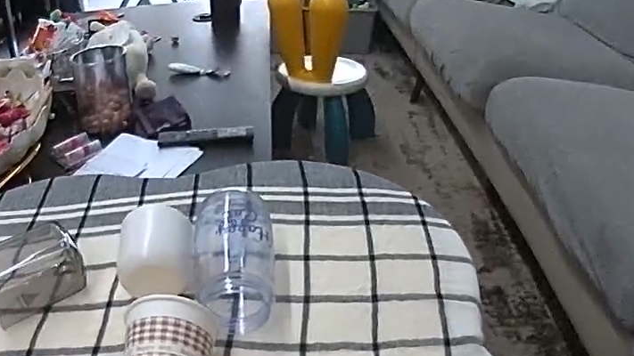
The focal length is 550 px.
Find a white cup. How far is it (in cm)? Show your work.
Pixel: (155, 237)
Edges: (118, 251), (194, 249)
Size in pixels = √((194 - 118)² + (251 - 249)²) = 76 px
Real size ≈ 6.6 cm
Depth = focal length · real size / size in pixels = 550 · 6.6 / 76 = 47.8 cm
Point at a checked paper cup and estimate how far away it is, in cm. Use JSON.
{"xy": [166, 329], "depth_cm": 36.6}
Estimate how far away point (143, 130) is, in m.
0.900
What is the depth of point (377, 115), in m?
1.838
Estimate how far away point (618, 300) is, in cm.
69.1
